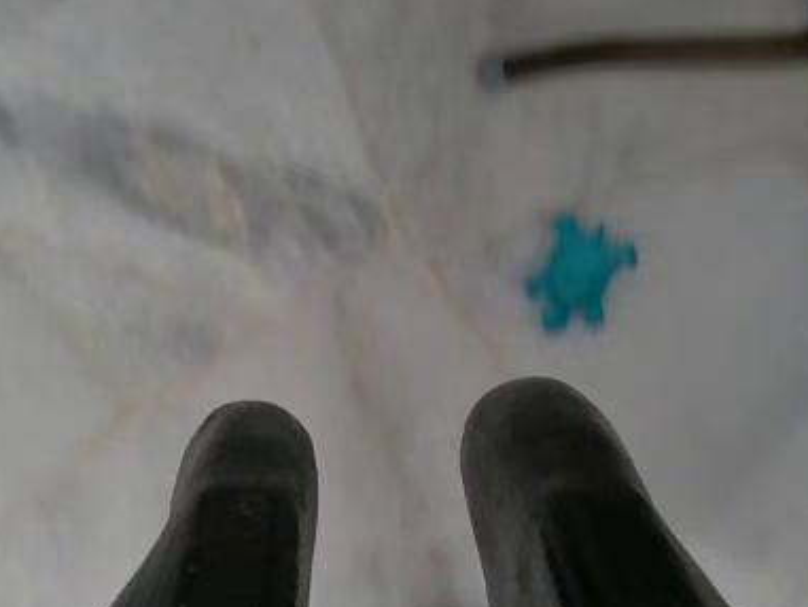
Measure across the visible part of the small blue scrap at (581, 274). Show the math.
Real size ≈ 9.2 cm
Endpoints: (557, 331), (603, 224)
Apparent size = sqrt((603 - 557)^2 + (331 - 224)^2) = 116 px
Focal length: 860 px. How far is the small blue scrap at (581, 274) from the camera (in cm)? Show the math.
Depth = focal length * real size / apparent size = 860 * 9.2 / 116 = 68.2 cm
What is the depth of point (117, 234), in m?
0.673
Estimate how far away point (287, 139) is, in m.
0.681
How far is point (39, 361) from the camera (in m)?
0.663
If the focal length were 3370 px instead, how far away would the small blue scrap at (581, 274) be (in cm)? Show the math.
Depth = focal length * real size / apparent size = 3370 * 9.2 / 116 = 267.3 cm
